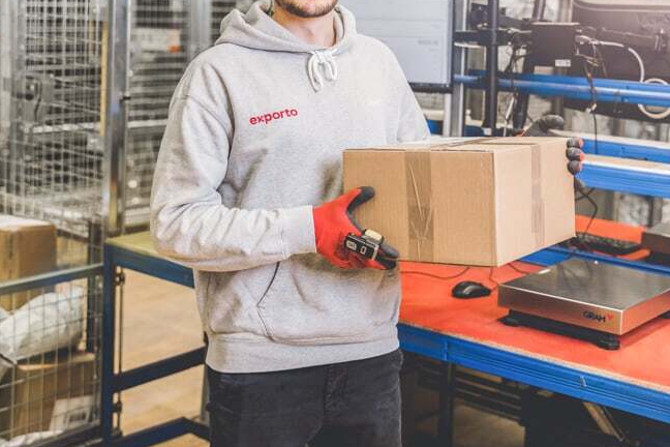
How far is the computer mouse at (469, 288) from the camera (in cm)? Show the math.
Opposite edges: (451, 292), (491, 288)
Physical span ≈ 9.7 cm
Apparent span = sqrt((491 - 451)^2 + (292 - 288)^2) = 40 px
Focal length ≈ 1010 px
Depth = focal length * physical span / apparent span = 1010 * 9.7 / 40 = 244.9 cm
